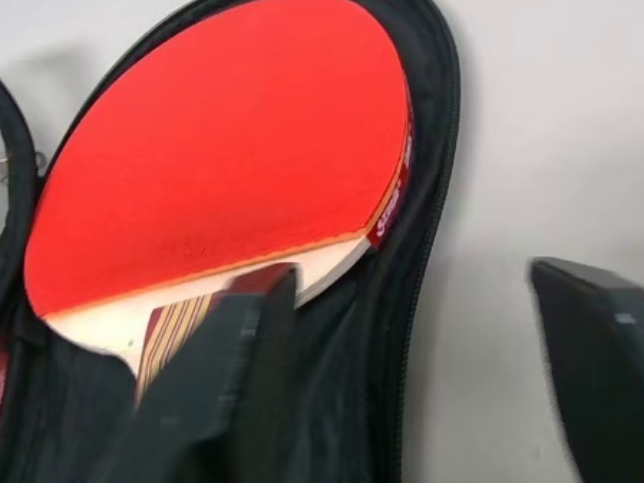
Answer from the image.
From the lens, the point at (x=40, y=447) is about 17 centimetres away.
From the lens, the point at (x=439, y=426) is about 14 centimetres away.
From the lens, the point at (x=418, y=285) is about 15 centimetres away.
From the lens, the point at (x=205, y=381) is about 7 centimetres away.
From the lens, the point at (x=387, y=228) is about 16 centimetres away.
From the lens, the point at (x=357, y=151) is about 17 centimetres away.
